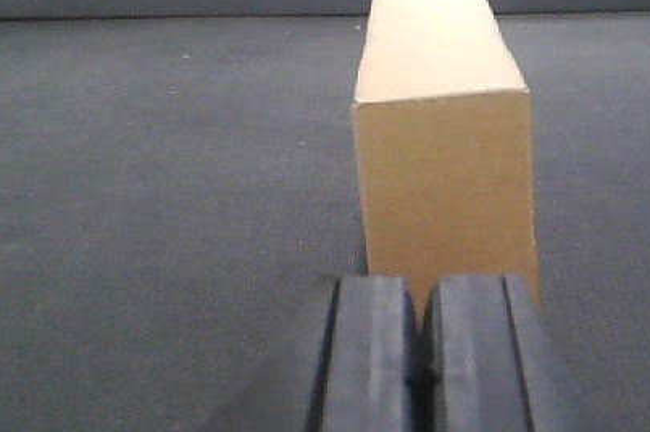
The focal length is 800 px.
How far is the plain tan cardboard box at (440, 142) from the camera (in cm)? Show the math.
True size ≈ 5.4 cm
Endpoints: (355, 149), (532, 135)
Size in pixels = √((532 − 355)² + (149 − 135)²) = 178 px
Distance = focal length × true size / size in pixels = 800 × 5.4 / 178 = 24.3 cm
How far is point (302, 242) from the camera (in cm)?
46.6
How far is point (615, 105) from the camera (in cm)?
67.5
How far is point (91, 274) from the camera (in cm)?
43.9
